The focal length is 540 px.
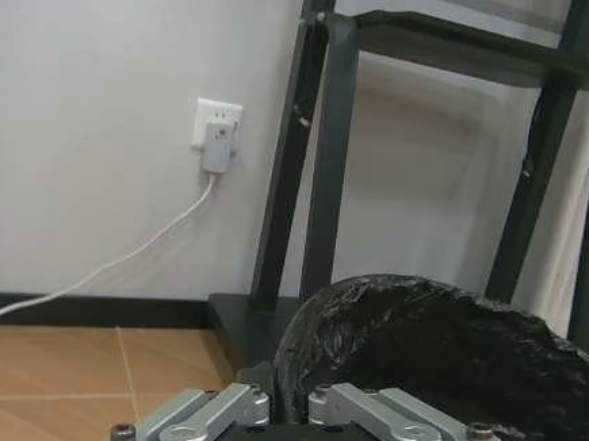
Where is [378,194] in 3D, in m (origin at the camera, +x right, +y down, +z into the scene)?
(0.170, -0.052, 1.121)

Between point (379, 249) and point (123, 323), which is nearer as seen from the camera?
point (123, 323)

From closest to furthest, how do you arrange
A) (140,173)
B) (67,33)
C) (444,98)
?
(67,33) → (140,173) → (444,98)

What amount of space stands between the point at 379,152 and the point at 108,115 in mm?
525

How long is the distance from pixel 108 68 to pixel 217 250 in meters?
0.37

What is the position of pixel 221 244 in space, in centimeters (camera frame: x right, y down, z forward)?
(-14.0, 4.7, 100.8)

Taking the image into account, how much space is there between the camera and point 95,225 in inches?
35.65

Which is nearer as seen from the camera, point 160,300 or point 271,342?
point 271,342

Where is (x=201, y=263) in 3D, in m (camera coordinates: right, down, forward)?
(-0.178, 0.082, 1.001)

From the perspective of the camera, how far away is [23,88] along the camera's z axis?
81.2 cm

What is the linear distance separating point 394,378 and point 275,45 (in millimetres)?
781

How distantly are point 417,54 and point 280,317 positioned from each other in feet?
1.64

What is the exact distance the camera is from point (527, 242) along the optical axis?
3.647ft

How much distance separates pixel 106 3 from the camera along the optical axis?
2.730 ft

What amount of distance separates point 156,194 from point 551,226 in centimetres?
80.2

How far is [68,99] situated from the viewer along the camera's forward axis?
84.2cm

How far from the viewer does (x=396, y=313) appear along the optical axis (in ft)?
0.89

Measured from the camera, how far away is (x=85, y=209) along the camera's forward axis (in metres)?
0.89

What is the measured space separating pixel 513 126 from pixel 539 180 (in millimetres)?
186

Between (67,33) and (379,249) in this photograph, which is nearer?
(67,33)

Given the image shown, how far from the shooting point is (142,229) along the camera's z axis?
94.2cm

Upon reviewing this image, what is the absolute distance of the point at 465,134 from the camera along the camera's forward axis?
3.831ft

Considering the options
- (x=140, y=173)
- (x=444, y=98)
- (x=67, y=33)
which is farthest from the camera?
(x=444, y=98)
